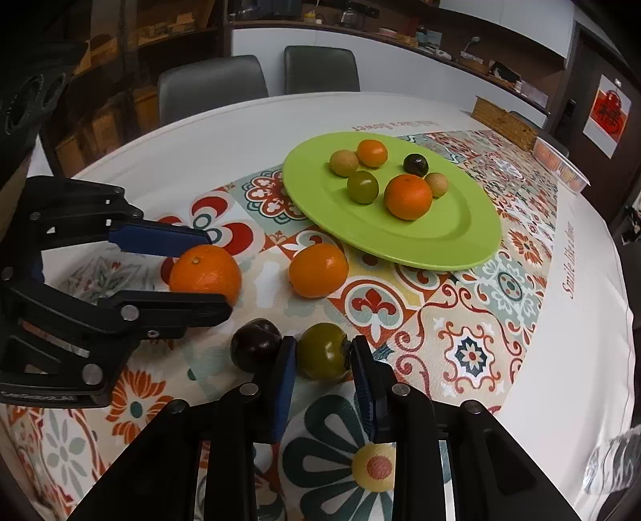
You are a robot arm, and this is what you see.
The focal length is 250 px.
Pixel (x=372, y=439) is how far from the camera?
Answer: about 67 mm
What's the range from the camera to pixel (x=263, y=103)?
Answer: about 404 mm
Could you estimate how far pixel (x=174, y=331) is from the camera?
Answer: about 84 mm
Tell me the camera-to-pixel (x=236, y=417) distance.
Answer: about 63 mm
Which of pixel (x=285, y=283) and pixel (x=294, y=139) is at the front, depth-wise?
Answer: pixel (x=285, y=283)
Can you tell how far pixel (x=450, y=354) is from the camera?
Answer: about 136 mm
